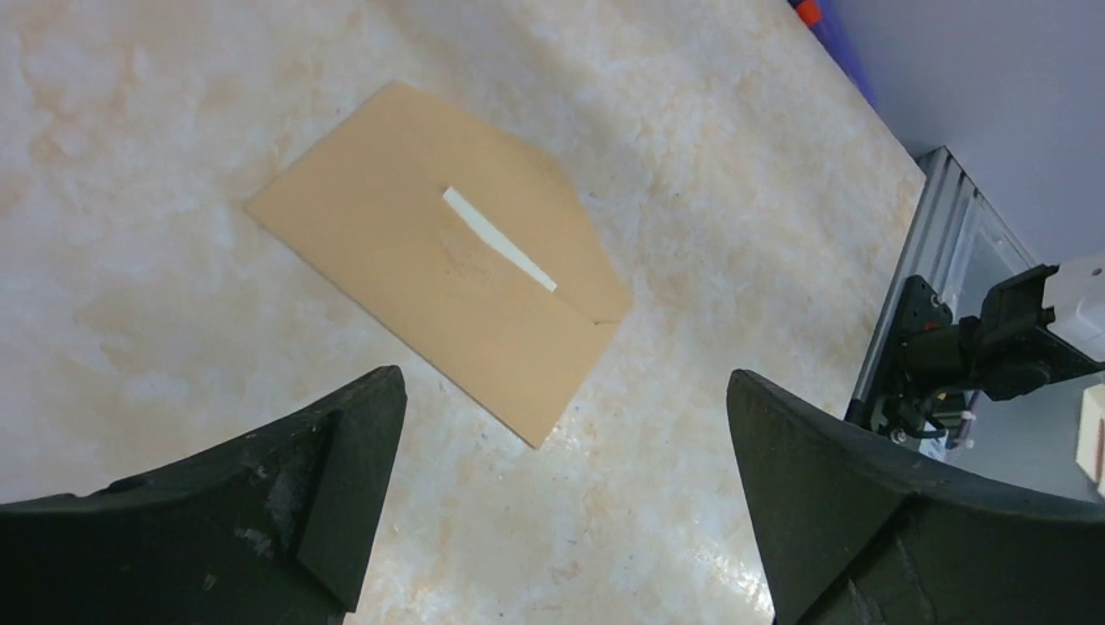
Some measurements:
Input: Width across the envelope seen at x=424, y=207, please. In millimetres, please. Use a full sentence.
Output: The true width of the envelope seen at x=424, y=207 is 221 mm.
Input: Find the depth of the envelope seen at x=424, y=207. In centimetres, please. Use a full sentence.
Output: The envelope seen at x=424, y=207 appears at a camera distance of 35.4 cm.
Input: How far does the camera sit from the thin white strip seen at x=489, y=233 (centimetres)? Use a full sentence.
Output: Looking through the camera, the thin white strip seen at x=489, y=233 is about 37.1 cm away.
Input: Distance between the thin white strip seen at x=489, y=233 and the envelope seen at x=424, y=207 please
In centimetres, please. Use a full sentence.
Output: The 3D distance between the thin white strip seen at x=489, y=233 and the envelope seen at x=424, y=207 comes to 4.5 cm.
